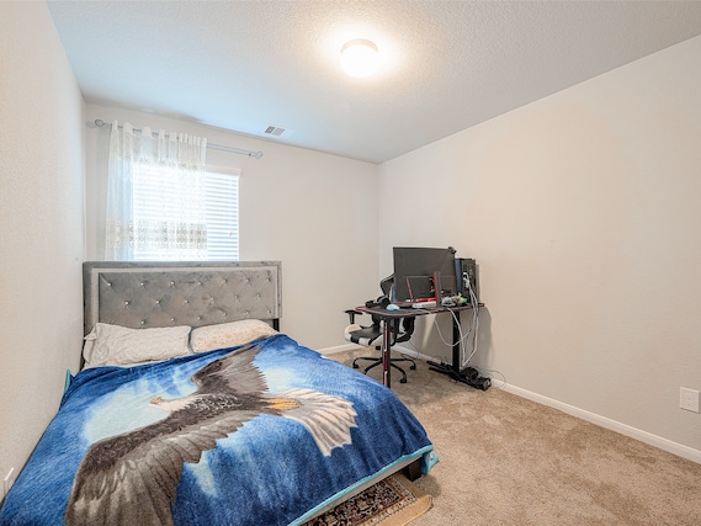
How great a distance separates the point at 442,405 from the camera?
2.64 m

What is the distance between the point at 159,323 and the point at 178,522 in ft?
6.99

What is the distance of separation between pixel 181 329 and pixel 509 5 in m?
3.15

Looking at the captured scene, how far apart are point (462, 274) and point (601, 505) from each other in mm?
1865

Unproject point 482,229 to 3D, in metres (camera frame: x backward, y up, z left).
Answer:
(-3.16, 0.33, -1.32)

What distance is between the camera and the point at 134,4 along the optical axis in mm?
1688

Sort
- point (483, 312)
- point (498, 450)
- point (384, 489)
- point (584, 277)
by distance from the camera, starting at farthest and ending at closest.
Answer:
point (483, 312) → point (584, 277) → point (498, 450) → point (384, 489)

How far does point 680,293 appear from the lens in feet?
6.40

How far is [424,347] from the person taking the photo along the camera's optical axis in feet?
12.6

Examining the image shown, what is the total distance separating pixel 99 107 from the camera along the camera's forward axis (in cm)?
277

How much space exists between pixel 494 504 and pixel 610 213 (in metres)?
2.06

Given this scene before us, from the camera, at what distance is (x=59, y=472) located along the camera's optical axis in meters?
1.12

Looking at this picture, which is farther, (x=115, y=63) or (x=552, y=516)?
(x=115, y=63)

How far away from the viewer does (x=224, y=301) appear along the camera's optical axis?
124 inches

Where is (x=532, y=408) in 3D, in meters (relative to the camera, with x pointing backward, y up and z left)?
(-2.58, -1.19, -1.50)

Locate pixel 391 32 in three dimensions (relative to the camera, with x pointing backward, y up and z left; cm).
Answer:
(-187, 136, -24)

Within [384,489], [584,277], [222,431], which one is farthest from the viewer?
[584,277]

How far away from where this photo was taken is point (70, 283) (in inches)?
85.5

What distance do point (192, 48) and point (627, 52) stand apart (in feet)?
9.18

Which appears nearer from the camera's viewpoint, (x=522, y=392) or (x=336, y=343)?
(x=522, y=392)

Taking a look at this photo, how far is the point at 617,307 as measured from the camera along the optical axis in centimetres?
223

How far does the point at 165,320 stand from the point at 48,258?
1.32 metres
